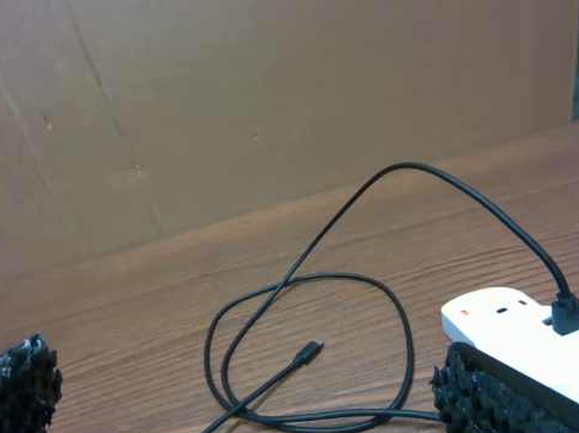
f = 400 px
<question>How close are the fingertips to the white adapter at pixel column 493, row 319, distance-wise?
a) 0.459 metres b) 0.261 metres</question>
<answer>b)</answer>
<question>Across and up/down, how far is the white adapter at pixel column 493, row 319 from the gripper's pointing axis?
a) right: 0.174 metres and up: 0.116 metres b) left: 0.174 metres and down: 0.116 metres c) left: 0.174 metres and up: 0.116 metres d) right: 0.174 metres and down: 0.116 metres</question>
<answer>d)</answer>
